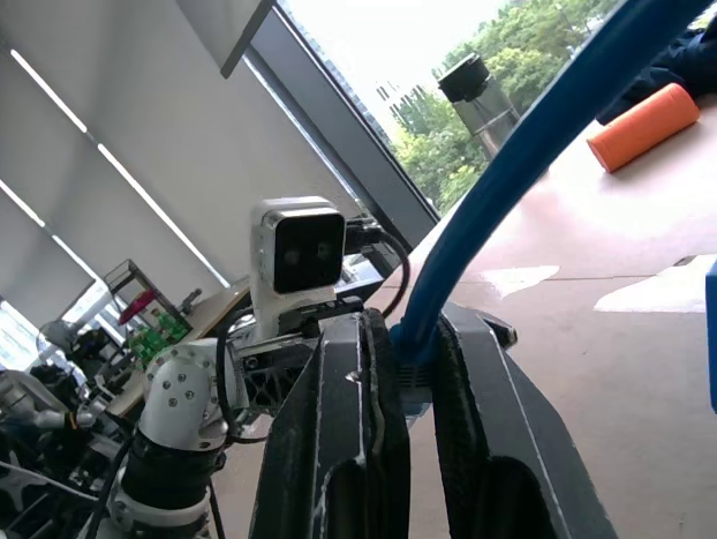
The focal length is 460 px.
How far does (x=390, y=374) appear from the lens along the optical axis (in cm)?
7.2

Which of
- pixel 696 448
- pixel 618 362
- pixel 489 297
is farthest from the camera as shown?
pixel 489 297

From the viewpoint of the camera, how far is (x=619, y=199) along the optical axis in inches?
17.49

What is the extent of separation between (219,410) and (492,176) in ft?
0.926

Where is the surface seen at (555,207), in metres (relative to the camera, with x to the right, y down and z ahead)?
(0.223, -0.071, 0.521)

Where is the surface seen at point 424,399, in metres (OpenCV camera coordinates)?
(0.013, 0.025, 0.088)

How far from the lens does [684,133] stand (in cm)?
46.1

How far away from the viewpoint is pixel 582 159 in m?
0.565

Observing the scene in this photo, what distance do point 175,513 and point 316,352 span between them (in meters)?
0.287

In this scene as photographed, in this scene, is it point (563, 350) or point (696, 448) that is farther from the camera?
point (563, 350)

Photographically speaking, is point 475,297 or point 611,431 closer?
point 611,431

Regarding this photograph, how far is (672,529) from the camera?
7.96 inches

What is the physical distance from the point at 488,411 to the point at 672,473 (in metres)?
0.219

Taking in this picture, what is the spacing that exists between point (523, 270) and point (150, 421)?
0.359 m

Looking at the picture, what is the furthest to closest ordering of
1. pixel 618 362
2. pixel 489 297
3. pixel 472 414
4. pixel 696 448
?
pixel 489 297 > pixel 618 362 > pixel 696 448 > pixel 472 414

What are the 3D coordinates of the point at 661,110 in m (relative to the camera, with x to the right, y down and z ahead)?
(0.316, -0.166, 0.478)

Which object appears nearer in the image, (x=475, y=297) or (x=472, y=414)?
(x=472, y=414)

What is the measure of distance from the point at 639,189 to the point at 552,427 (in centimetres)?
45.1

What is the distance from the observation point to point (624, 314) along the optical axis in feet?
1.037

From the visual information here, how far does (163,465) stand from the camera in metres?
0.289

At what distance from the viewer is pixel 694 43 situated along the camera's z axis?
0.500 meters

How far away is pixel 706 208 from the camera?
0.345 meters

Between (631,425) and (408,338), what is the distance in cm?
23.2
